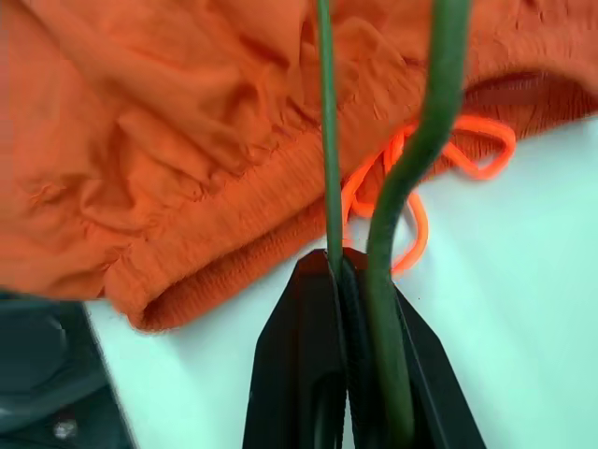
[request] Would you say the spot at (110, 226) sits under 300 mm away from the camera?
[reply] Yes.
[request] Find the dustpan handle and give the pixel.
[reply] Dustpan handle not found.
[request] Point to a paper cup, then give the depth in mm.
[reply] Paper cup not found.
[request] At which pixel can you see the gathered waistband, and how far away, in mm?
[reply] (234, 225), 124 mm
